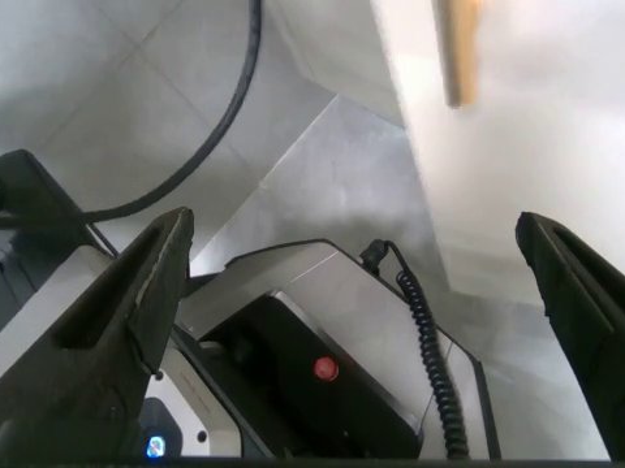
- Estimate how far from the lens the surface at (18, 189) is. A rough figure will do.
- roughly 52cm
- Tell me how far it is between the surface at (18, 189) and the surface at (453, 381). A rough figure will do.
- roughly 58cm
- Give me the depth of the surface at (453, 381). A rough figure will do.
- roughly 52cm
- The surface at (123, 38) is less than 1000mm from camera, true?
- yes
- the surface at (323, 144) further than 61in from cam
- no
